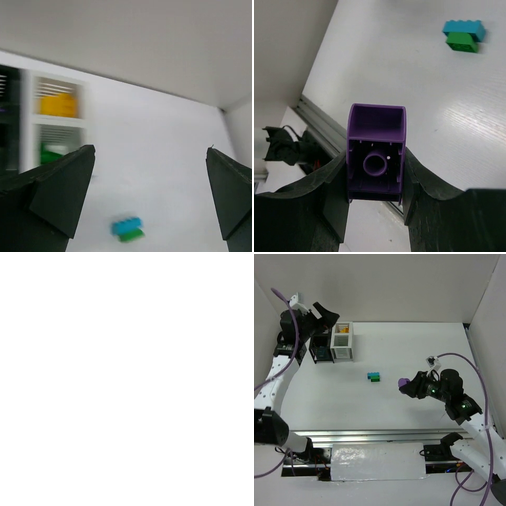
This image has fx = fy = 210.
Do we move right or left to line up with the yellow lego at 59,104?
left
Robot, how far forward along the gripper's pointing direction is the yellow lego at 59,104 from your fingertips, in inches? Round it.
8 in
